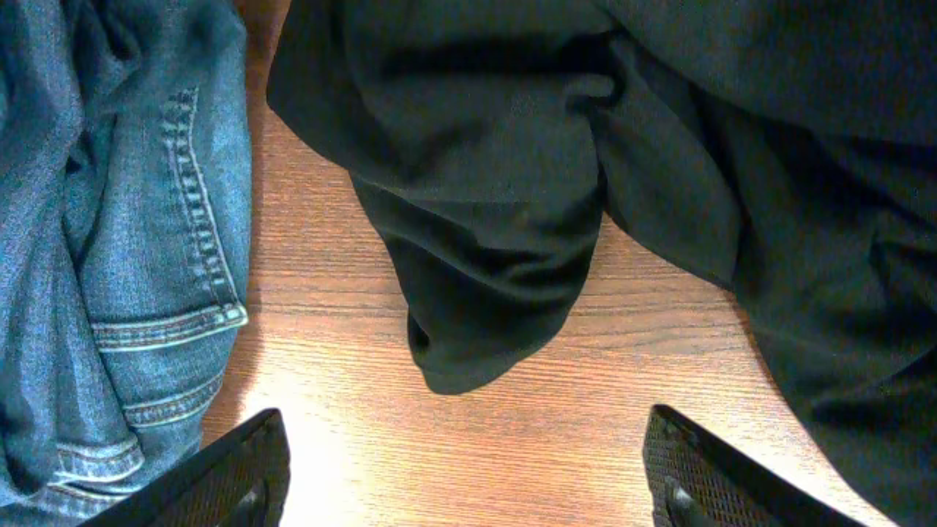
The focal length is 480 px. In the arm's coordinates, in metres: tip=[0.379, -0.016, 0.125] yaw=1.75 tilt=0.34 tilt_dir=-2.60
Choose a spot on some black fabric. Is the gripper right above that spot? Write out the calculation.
Black fabric: at (723, 119)
Going straight down, the gripper lands at: (501, 302)
Gap right in the image ≈ 0.089 m
Gap up in the image ≈ 0.079 m
Image right, in the arm's axes = (cos(yaw), sin(yaw)) = (cos(1.75), sin(1.75)) = (-0.178, 0.984)
Image up, in the arm's axes = (-sin(yaw), cos(yaw)) = (-0.984, -0.178)
Move = gap right · image right + gap up · image up = 0.089 · (-0.178, 0.984) + 0.079 · (-0.984, -0.178) = (-0.094, 0.074) m
Target = tip + move = (0.379, -0.016) + (-0.094, 0.074) = (0.285, 0.058) m
Distance to move = √((-0.094)² + 0.074²) = 0.120 m
Lined up (within 0.02 m)? 0.120 ≥ 0.02, so no
